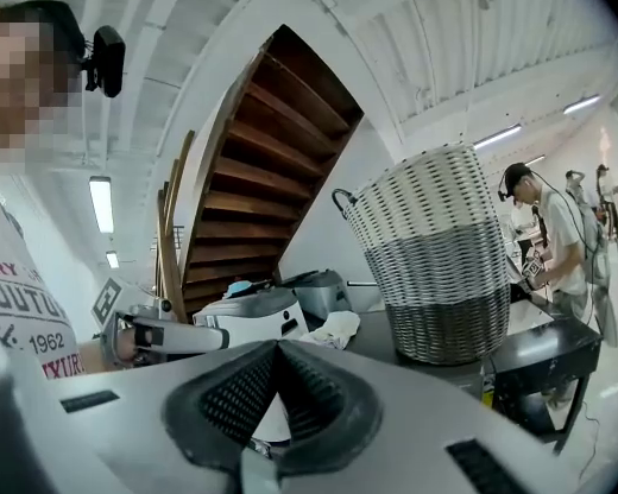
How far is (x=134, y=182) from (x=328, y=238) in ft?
7.60

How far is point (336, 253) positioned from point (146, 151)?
2193mm

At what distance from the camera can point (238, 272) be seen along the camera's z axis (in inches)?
77.77

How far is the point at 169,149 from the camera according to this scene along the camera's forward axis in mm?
1103

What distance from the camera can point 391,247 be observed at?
373 mm

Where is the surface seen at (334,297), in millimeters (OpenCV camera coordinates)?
(222, 428, 1508)

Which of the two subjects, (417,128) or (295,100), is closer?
(295,100)

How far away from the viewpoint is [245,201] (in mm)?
1476

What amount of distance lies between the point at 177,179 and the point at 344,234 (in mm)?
1659

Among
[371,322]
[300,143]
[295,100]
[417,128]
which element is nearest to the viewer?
[371,322]

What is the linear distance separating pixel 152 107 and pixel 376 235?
5.786ft

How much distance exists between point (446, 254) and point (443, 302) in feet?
0.31

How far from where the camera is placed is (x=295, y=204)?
2057mm

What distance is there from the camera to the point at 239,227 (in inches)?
63.57

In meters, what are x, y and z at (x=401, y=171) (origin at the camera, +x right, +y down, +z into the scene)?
(0.171, -0.136, 0.305)

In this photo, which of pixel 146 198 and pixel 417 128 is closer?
pixel 146 198

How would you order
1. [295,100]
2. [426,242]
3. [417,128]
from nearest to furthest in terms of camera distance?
1. [426,242]
2. [295,100]
3. [417,128]

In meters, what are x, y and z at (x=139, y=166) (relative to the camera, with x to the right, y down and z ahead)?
(-1.696, -0.850, 1.269)

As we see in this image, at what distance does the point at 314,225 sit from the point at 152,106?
1904 mm

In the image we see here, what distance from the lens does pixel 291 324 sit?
0.97 metres

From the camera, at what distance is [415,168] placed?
289 millimetres

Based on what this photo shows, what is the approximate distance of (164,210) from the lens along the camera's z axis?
1447 mm

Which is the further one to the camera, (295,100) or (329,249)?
(329,249)
